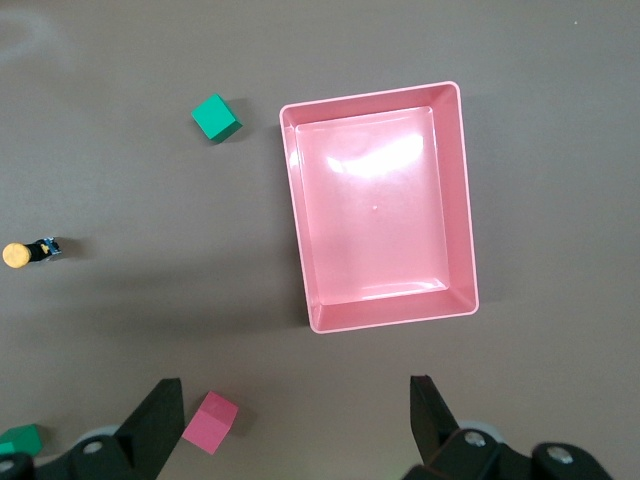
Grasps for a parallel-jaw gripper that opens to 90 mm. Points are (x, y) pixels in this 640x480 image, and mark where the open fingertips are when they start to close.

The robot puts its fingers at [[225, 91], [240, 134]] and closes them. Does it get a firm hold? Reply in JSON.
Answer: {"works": true}

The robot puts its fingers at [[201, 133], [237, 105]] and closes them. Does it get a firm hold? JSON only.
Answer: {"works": true}

